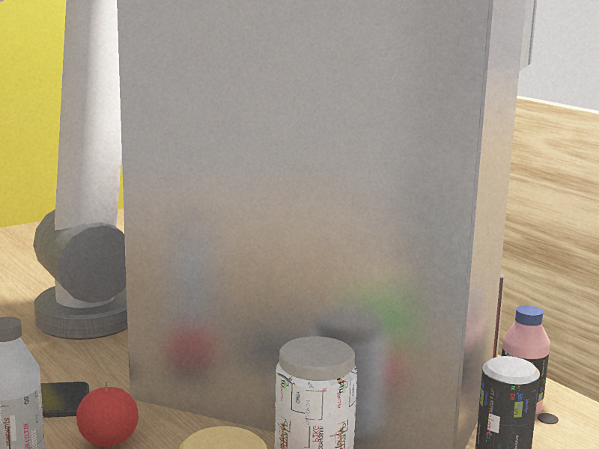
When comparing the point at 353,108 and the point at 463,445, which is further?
the point at 463,445

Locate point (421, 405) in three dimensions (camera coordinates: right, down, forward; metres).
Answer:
(0.123, 0.183, 0.931)

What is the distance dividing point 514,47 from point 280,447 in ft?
1.53

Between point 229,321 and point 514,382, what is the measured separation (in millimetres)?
311

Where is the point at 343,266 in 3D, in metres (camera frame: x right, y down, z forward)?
(0.044, 0.042, 0.923)

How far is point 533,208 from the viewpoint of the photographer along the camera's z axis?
149.5cm

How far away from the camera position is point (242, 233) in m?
0.96

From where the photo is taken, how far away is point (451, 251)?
87.6 cm

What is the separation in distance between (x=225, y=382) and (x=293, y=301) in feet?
0.44

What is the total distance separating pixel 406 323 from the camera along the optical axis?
2.996 ft

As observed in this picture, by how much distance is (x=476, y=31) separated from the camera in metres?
0.81

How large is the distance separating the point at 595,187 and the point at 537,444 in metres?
0.53

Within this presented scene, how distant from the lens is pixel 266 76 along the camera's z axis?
0.90 metres

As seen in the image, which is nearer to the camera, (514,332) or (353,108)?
(353,108)

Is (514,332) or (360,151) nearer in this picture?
(360,151)

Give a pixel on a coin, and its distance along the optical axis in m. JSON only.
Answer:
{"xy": [547, 418], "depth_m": 1.048}

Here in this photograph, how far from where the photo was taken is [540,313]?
1.04 meters

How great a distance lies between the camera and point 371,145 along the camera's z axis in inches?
34.58
